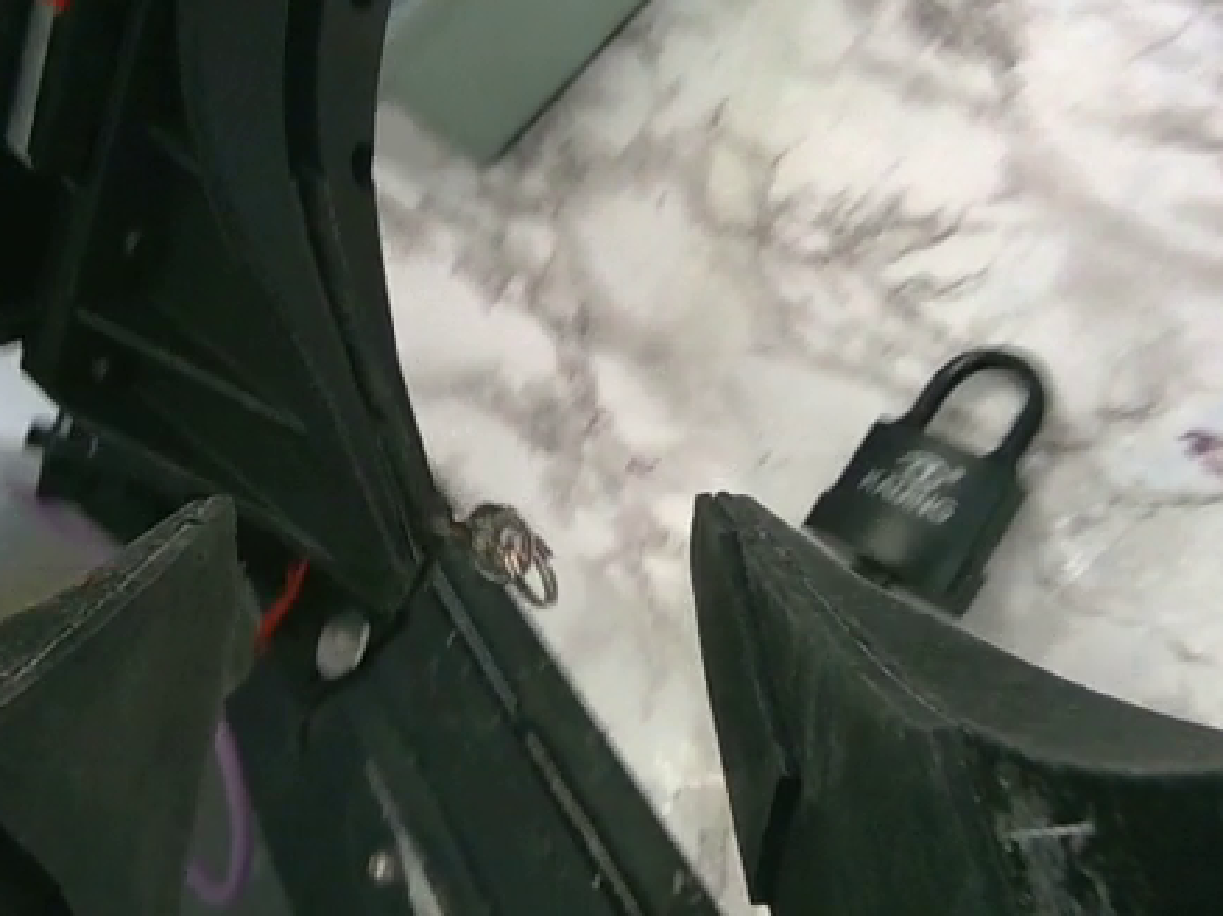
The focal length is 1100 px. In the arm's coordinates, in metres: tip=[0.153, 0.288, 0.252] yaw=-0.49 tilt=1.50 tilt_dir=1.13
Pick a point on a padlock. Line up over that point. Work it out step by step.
Padlock: at (917, 509)
Going straight down, the gripper lands at: (993, 843)
Error right in the image: about 0.008 m (measured in the arm's xy plane; from this camera angle, the point appears left of the landing spot)
Error up in the image: about 0.093 m
Image right, in the arm's axes = (cos(yaw), sin(yaw)) = (cos(-0.49), sin(-0.49)) = (0.882, -0.471)
Image up, in the arm's axes = (-sin(yaw), cos(yaw)) = (0.471, 0.882)
Move = error right * image right + error up * image up = 0.008 * (0.882, -0.471) + 0.093 * (0.471, 0.882) = (0.051, 0.078) m
Target = tip + move = (0.153, 0.288) + (0.051, 0.078) = (0.204, 0.366) m
Distance to move = sqrt(0.051^2 + 0.078^2) = 0.093 m
Lined up before the move (within 0.02 m)? 0.093 >= 0.02, so no
